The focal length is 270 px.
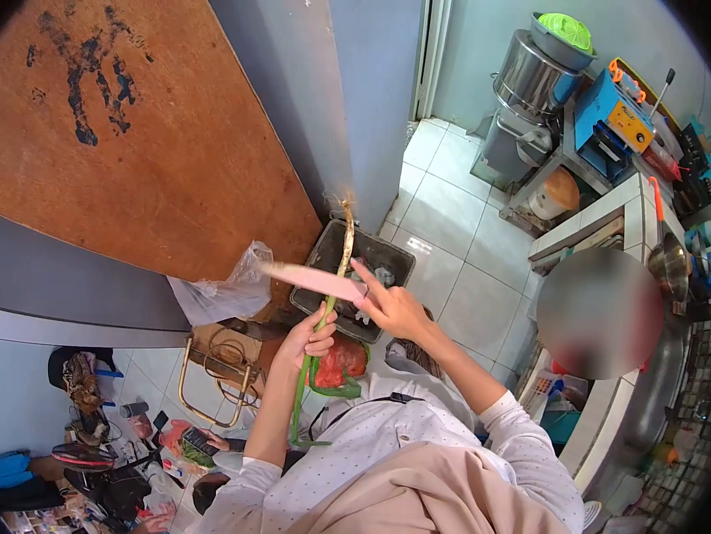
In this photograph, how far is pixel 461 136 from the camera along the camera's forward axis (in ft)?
5.084

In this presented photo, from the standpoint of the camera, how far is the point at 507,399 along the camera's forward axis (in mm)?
328

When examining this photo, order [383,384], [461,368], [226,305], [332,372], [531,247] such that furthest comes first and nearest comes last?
[531,247] → [332,372] → [226,305] → [383,384] → [461,368]

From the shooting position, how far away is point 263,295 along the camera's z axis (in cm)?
52.5

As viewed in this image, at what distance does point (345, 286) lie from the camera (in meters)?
0.419

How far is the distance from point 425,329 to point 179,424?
1.720 metres

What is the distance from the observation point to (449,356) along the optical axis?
0.372 m

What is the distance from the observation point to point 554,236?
1.149m

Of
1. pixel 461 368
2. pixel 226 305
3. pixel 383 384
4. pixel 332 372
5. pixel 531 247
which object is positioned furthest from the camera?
pixel 531 247

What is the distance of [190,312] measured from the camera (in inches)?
18.08

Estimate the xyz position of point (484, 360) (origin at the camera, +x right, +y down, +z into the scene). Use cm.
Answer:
(66.8, 47.0, 123.4)

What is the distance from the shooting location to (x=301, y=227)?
2.482ft

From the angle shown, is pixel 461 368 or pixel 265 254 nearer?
pixel 461 368

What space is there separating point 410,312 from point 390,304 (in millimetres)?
32

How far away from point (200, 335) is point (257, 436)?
548 mm

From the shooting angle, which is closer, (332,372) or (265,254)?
(265,254)

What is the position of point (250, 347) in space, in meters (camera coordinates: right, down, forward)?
(-0.306, 0.235, 0.735)

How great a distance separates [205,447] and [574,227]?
187.6 cm

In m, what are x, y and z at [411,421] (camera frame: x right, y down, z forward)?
(0.072, 0.193, 0.300)

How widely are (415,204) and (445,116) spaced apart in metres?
0.708

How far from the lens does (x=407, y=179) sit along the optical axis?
58.89 inches

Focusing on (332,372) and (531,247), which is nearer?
(332,372)

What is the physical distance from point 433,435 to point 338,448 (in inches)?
4.29
